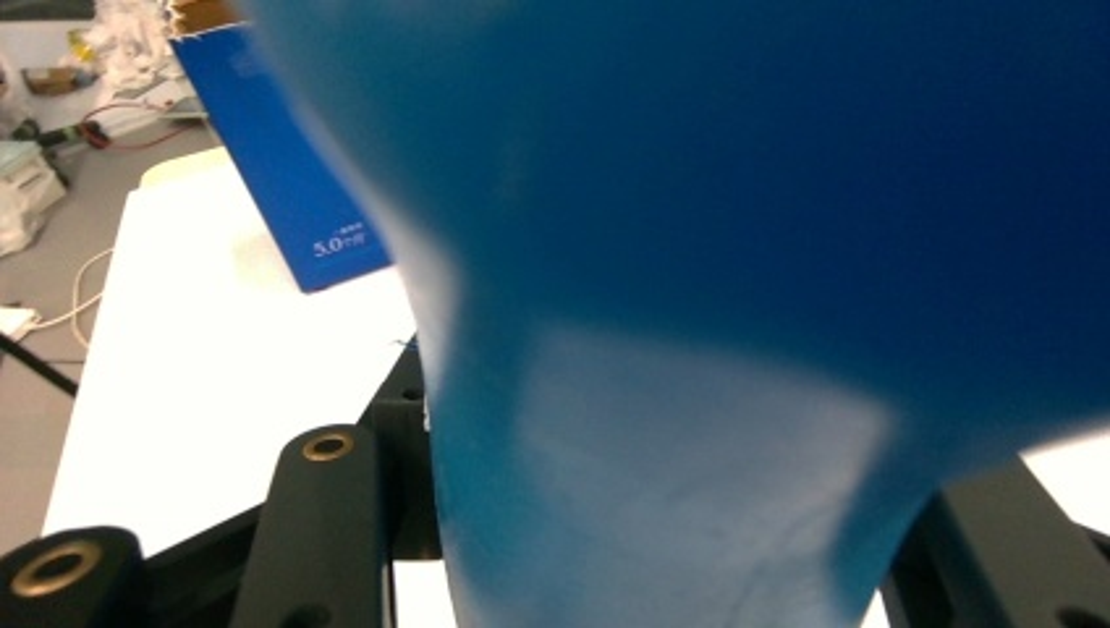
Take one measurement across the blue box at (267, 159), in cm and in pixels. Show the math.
Real size: about 4.0 cm
Opposite edges: (241, 174), (306, 139)
Size in pixels = sqrt((306 - 241)^2 + (174 - 139)^2) = 74 px
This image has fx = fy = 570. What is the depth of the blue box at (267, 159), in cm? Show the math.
Distance from the camera = focal length * real size / size in pixels = 570 * 4.0 / 74 = 30.8 cm
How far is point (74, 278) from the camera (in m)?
1.550
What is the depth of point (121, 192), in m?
1.856
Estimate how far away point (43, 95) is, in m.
2.049
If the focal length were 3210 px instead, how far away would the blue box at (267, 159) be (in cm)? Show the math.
Distance from the camera = focal length * real size / size in pixels = 3210 * 4.0 / 74 = 173.5 cm
